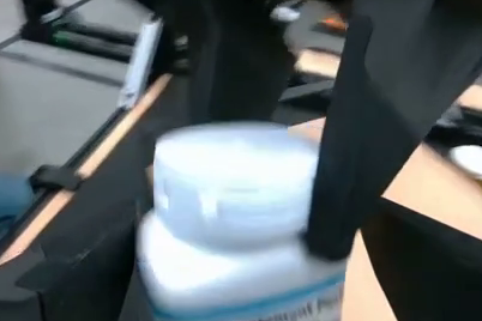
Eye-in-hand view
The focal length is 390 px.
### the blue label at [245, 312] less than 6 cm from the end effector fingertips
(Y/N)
Y

